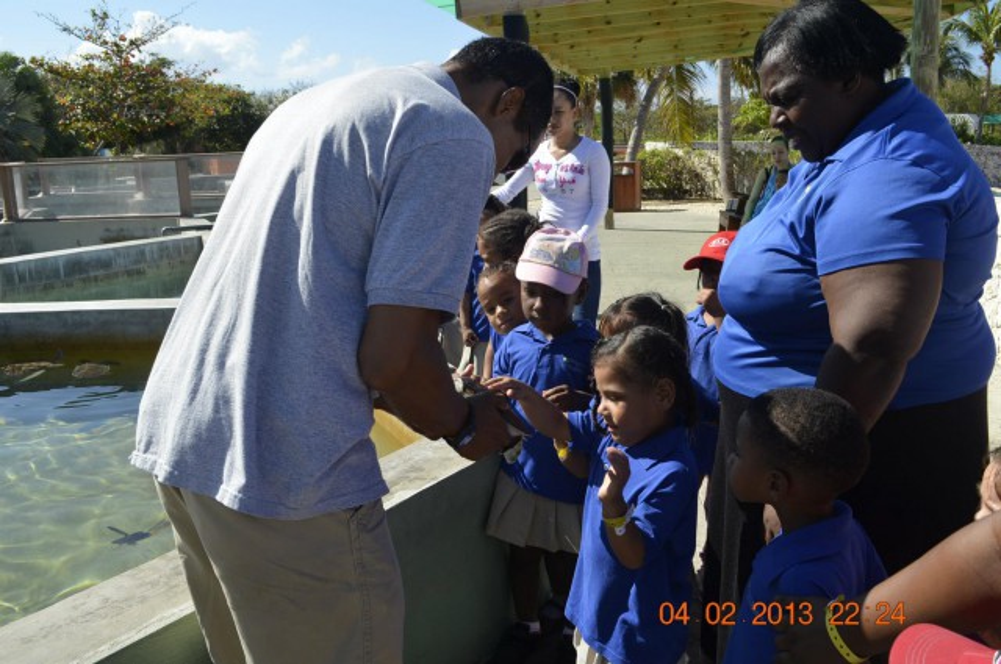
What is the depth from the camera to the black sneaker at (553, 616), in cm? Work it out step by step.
Edge pixels: (552, 599), (552, 634)
Real size across the view ≈ 13.1 cm
Apparent size = 634 - 599 = 35 px
Focal length ≈ 870 px
Depth = focal length × real size / apparent size = 870 × 13.1 / 35 = 325.6 cm
